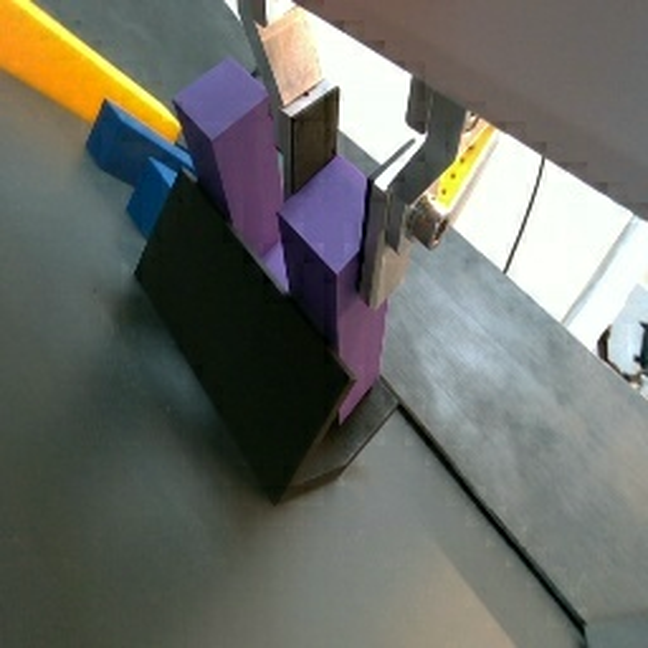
Could you estimate how far the spot at pixel (41, 355) is from the camera (centimeters)? A rough figure will do. Say it as you would aloud.
Twelve centimetres.
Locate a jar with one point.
Jar not visible.
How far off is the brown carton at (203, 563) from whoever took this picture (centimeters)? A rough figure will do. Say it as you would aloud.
Not found.
Check whether the distance from the camera to the spot at pixel (317, 99) is below 7 centimetres. Reply YES or NO.
NO.
